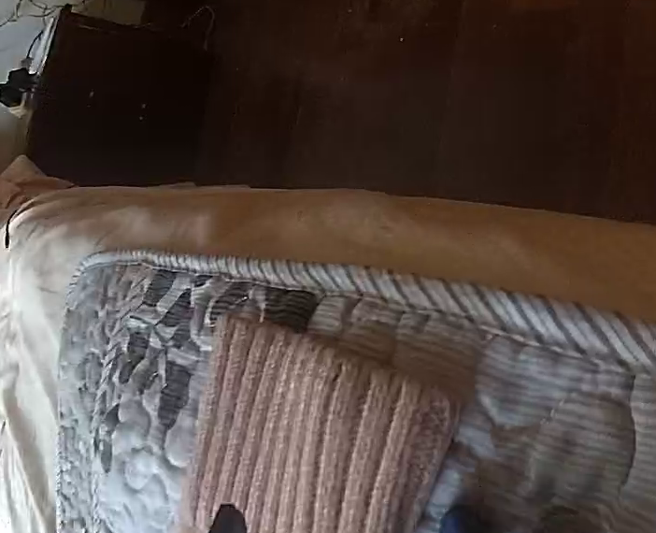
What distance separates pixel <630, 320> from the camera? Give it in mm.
The depth is 94 mm.

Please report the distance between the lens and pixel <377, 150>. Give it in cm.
I'd say 98.9 cm.

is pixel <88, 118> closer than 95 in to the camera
Yes

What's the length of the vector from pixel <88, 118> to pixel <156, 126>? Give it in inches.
Just about 7.3 in.

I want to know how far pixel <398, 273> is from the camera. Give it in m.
The depth is 0.143 m.

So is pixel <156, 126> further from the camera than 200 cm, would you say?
No

